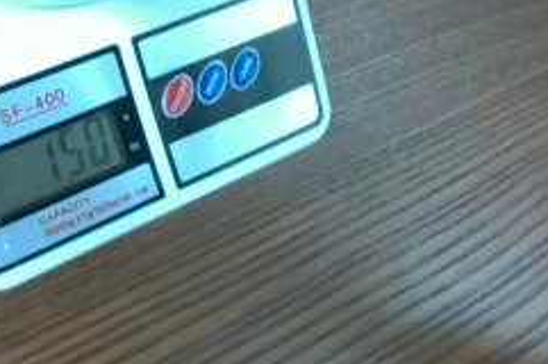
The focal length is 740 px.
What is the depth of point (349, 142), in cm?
31.2
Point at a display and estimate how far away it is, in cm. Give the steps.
Position in the image: (35, 174)
Edges: (38, 138), (62, 195)
Size in pixels = sqrt((62 - 38)**2 + (195 - 138)**2) = 62 px
Real size ~ 2.0 cm
Depth = focal length * real size / size in pixels = 740 * 2.0 / 62 = 23.9 cm
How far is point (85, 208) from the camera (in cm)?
24.9
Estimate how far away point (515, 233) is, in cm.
35.5
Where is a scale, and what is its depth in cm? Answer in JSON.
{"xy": [94, 98], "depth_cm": 24.3}
